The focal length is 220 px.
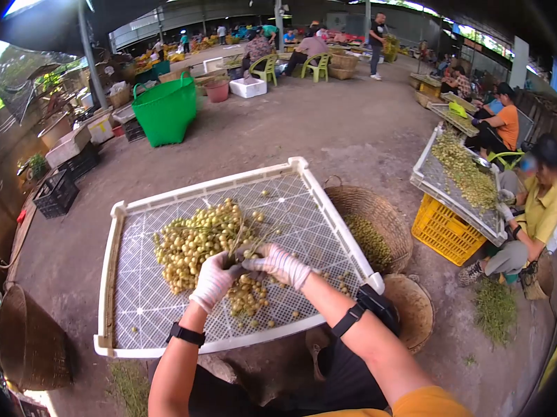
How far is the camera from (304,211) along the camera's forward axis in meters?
0.72

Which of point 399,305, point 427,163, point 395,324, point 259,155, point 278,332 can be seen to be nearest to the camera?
point 395,324

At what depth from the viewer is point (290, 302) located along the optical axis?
0.51m

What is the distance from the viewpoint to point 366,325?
0.982 ft

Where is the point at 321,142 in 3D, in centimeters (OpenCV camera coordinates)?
(32.5, -48.9, 152.7)

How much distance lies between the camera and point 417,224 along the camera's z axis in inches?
37.68

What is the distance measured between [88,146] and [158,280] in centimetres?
203.3

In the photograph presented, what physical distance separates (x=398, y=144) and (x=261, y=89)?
1.63 m

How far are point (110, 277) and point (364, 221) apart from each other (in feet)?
3.63

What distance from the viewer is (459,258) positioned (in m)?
0.82

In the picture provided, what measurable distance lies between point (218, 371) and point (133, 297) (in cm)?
39.5

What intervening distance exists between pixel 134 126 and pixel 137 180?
0.79m

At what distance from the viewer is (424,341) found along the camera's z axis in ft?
1.57

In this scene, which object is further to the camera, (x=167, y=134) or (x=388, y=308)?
(x=167, y=134)

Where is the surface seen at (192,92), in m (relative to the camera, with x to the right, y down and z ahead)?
(-0.707, -0.964, 1.491)

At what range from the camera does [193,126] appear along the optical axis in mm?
1806

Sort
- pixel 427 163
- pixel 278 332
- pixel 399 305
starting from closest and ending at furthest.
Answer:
pixel 278 332, pixel 399 305, pixel 427 163

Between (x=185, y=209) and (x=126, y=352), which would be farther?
(x=185, y=209)

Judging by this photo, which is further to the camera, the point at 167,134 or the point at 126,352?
the point at 167,134

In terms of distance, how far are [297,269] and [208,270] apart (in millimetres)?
166

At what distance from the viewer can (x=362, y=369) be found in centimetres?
32.1

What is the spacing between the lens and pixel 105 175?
139.3 cm

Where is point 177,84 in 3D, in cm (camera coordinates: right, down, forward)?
(-79.8, -99.6, 136.5)
